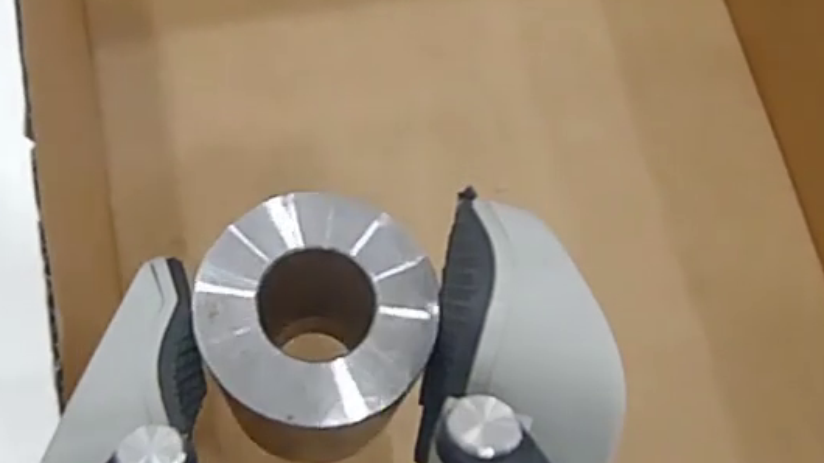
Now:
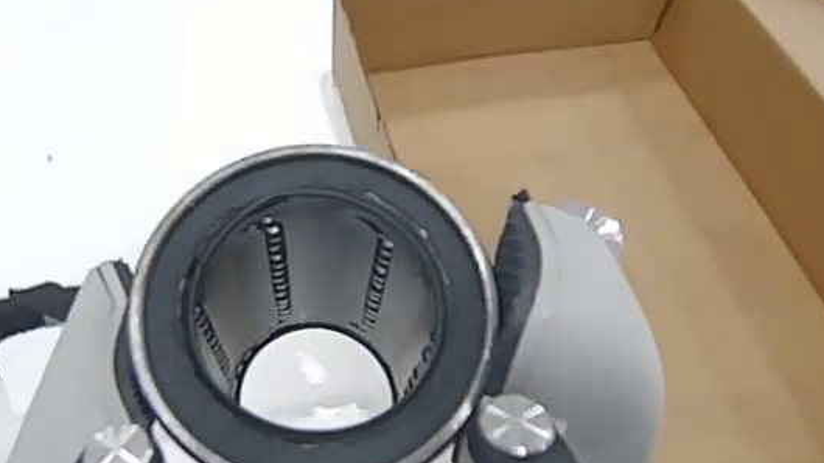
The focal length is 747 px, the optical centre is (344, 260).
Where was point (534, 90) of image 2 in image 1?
out of view
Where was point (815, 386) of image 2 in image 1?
out of view
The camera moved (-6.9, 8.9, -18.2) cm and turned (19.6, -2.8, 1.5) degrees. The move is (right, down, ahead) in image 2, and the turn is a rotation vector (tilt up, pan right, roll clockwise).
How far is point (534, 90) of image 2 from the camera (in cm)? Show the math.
Match in image 1: out of view, so can't triangulate
Depth by eye ~ 42.9 cm
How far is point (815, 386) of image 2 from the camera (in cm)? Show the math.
Match in image 1: out of view, so can't triangulate
Depth by eye ~ 32.4 cm
